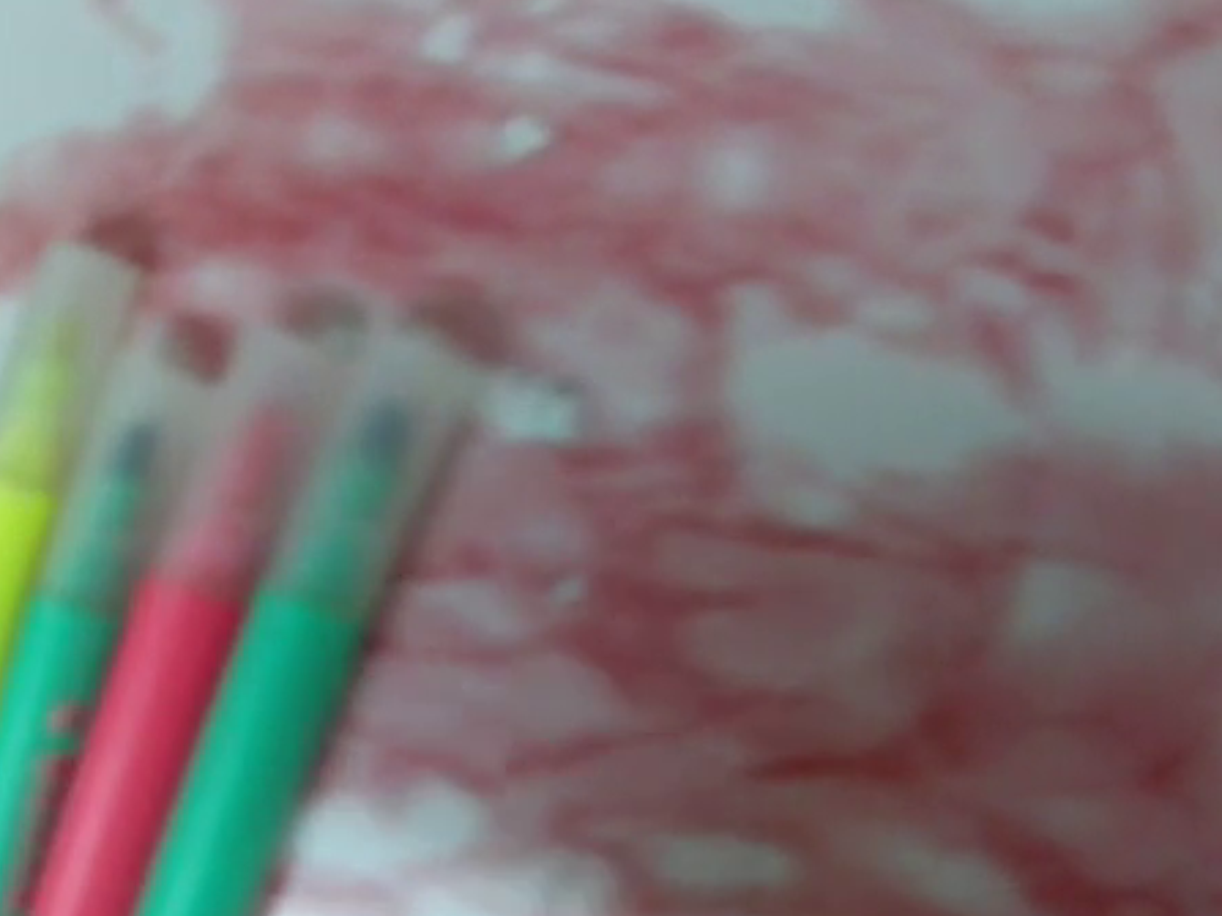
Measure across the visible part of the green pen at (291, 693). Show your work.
True size ≈ 1.5 cm
Endpoints: (230, 667), (338, 713)
Size in pixels = √((338 - 230)² + (713 - 667)²) = 117 px
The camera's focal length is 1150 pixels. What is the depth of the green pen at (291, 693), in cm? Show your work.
Depth = focal length × true size / size in pixels = 1150 × 1.5 / 117 = 14.7 cm
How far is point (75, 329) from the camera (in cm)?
15.5
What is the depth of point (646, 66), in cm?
14.6
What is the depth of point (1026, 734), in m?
0.130
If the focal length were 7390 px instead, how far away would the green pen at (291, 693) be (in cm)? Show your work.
Depth = focal length × true size / size in pixels = 7390 × 1.5 / 117 = 94.7 cm
